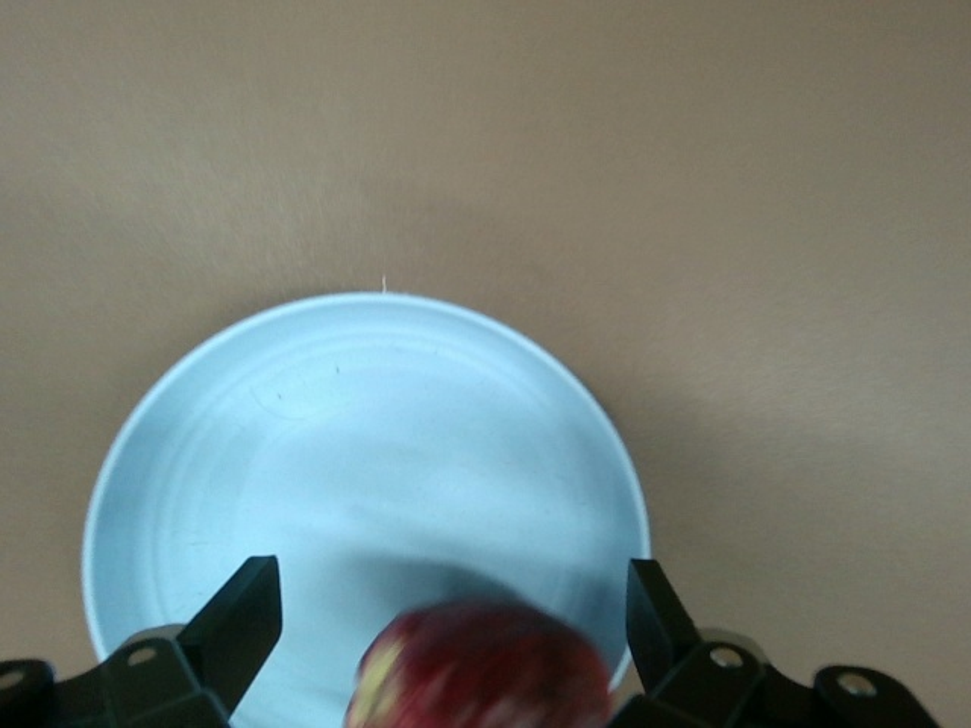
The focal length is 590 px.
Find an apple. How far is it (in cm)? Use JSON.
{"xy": [478, 669], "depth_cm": 18.0}
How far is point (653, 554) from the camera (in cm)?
24.4
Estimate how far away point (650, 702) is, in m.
0.086
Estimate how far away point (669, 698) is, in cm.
8.9
